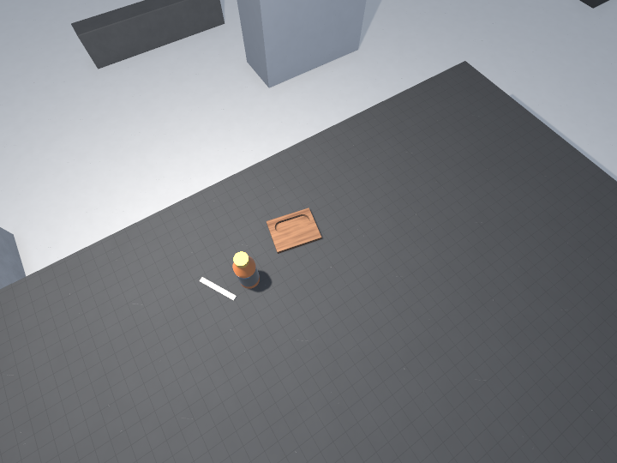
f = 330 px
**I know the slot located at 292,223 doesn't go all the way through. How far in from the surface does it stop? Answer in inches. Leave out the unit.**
0.4

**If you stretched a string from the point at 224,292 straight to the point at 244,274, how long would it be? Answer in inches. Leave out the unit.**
4.2

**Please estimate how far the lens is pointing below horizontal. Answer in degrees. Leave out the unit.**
64

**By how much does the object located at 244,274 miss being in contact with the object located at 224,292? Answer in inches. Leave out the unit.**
1.0

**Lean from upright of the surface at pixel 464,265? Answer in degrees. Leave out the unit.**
90

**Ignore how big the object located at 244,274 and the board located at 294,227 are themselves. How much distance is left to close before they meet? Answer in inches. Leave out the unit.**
2.6

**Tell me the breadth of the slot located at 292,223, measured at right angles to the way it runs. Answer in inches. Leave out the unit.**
1.3

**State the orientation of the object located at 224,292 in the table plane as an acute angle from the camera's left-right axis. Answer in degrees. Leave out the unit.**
28

